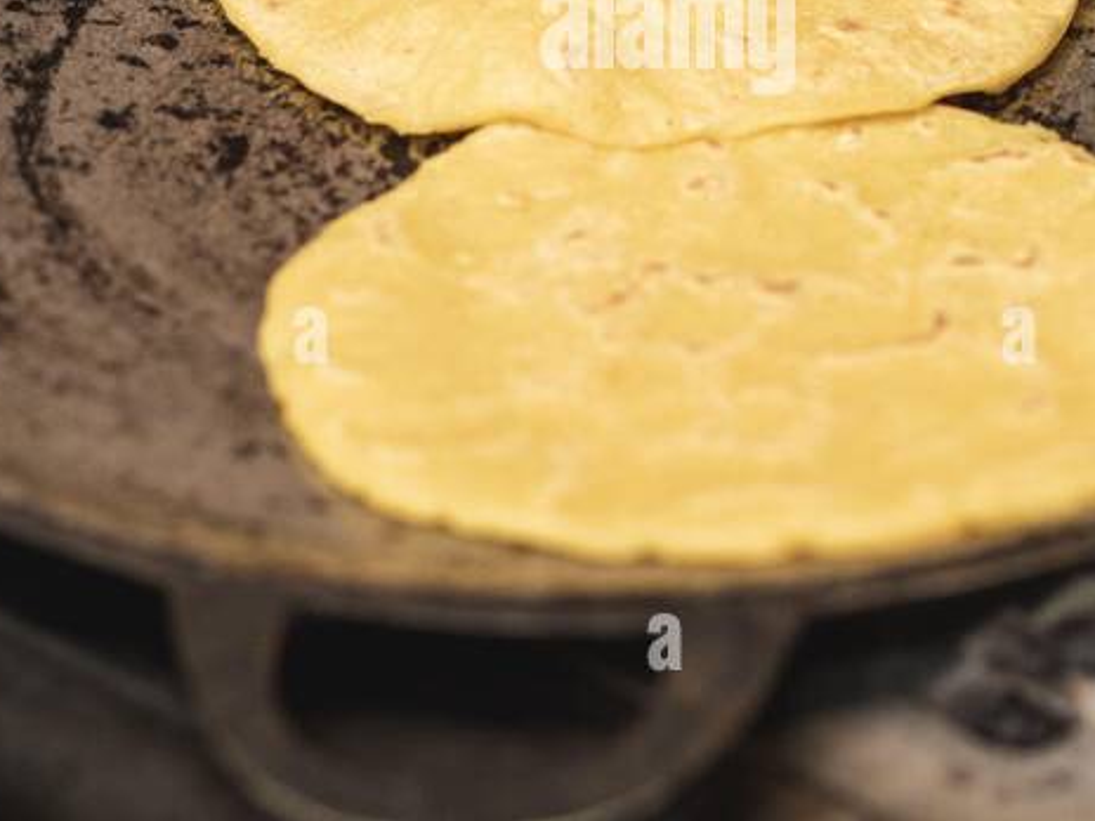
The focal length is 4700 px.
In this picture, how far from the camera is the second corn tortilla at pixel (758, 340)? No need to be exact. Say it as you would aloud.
twenty-eight inches

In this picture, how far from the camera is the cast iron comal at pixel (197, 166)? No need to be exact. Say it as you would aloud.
twenty-nine inches

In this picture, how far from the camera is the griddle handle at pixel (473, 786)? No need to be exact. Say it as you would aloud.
twenty-five inches

